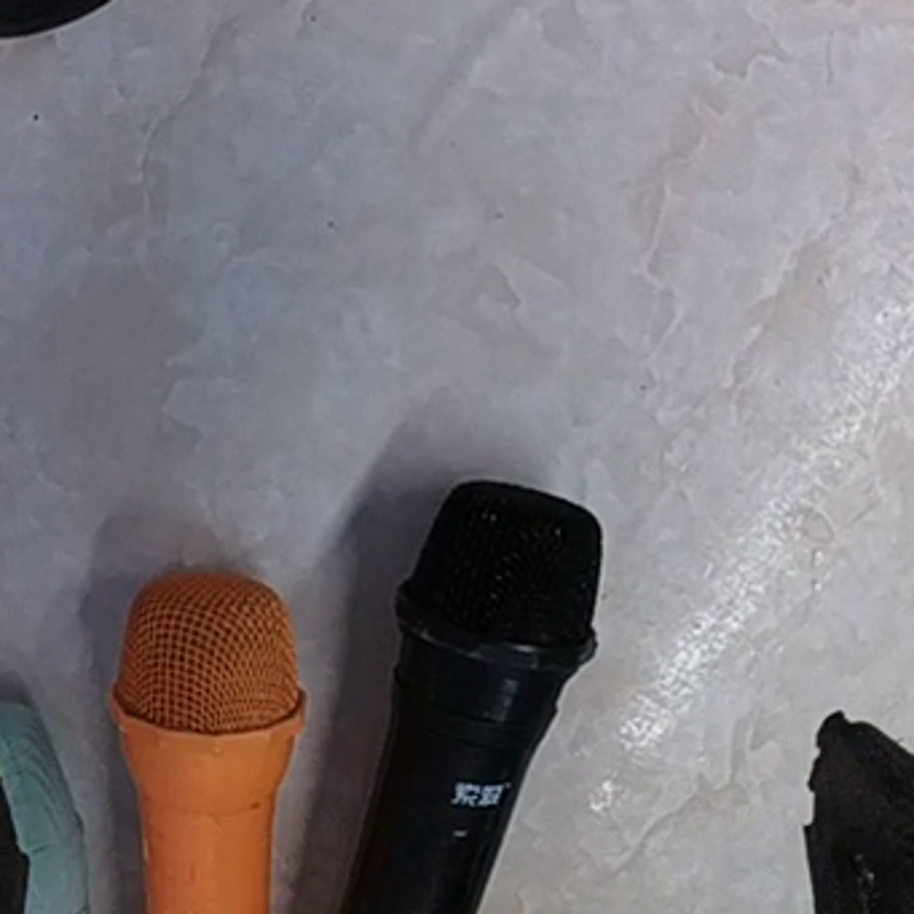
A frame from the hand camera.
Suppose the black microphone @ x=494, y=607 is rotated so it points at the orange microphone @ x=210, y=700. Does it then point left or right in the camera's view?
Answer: Left.
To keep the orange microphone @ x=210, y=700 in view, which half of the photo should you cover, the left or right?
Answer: Right.
